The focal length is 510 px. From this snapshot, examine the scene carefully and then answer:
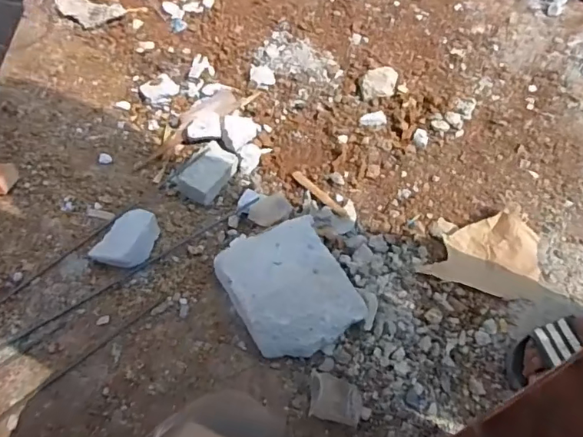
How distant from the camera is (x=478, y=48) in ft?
4.39

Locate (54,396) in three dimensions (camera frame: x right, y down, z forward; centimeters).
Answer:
(-38.7, 29.2, 85.6)

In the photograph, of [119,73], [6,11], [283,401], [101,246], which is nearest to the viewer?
[6,11]

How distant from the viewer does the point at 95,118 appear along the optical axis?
1.24 meters

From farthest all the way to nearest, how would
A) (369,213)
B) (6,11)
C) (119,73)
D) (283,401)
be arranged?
(119,73) → (369,213) → (283,401) → (6,11)

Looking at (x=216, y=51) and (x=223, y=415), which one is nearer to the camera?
(x=223, y=415)

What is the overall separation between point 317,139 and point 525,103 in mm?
527

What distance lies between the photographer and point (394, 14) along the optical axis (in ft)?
4.63

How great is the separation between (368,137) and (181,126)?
437mm

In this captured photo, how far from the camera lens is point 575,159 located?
3.728 ft

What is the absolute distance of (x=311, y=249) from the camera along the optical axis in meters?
0.98

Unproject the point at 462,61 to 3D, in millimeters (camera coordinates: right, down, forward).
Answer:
(443, -408, 1313)

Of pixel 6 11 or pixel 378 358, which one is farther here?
pixel 378 358

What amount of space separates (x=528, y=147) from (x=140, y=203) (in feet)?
2.86

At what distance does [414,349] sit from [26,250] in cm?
76.5

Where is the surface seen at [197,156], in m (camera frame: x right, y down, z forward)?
(-0.202, -0.135, 1.117)

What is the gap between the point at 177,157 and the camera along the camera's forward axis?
118.4 cm

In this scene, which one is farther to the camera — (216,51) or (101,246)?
(216,51)

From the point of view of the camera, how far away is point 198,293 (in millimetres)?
977

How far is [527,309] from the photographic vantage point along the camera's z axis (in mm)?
947

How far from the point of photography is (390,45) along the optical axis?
135.9 centimetres

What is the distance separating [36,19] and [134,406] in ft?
3.64

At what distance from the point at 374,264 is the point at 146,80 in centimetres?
76.7
